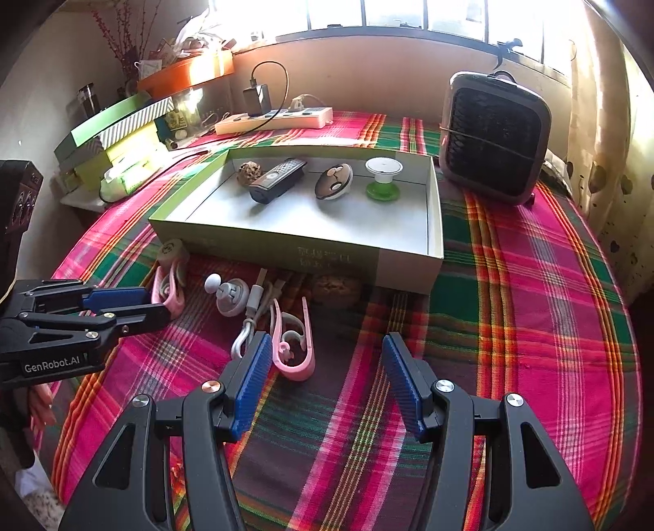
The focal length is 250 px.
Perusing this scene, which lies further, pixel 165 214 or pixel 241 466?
pixel 165 214

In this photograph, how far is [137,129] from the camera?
1.166 feet

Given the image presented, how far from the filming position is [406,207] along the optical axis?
21.8 cm

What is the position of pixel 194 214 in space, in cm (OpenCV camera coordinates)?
(-14.1, -6.5, 24.2)

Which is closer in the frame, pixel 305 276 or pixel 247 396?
pixel 247 396

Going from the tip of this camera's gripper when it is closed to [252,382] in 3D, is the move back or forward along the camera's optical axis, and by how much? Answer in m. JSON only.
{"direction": "back", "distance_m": 0.043}

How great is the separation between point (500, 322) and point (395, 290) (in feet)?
0.260

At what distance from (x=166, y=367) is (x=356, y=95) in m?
0.628

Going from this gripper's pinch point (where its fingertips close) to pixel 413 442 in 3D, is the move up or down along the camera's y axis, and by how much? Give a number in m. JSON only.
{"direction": "down", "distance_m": 0.049}

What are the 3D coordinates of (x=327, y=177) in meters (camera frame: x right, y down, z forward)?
(0.002, -0.093, 0.230)

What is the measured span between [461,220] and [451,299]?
9.5 cm

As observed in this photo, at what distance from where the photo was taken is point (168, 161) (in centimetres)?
38.7

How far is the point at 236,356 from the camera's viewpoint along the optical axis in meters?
0.127

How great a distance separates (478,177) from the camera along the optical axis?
215mm

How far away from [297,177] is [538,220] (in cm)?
27.7

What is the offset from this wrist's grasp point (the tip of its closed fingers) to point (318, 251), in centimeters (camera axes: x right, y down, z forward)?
(-0.5, -5.0, 2.5)

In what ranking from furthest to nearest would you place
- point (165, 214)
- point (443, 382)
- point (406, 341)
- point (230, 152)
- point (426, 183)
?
point (230, 152)
point (426, 183)
point (165, 214)
point (406, 341)
point (443, 382)

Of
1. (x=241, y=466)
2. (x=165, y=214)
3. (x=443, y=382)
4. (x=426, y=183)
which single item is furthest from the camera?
(x=426, y=183)

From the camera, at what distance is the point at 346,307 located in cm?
15.7

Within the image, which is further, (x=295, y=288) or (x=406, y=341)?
(x=295, y=288)

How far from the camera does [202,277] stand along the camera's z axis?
0.184m

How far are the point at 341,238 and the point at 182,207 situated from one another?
6.66 inches

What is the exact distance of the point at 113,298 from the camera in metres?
0.140

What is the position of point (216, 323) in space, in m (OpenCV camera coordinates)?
(-0.074, 0.033, 0.156)

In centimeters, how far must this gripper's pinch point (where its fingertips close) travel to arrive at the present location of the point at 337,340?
1.6

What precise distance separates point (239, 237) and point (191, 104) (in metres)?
0.572

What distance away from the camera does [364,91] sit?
1.555ft
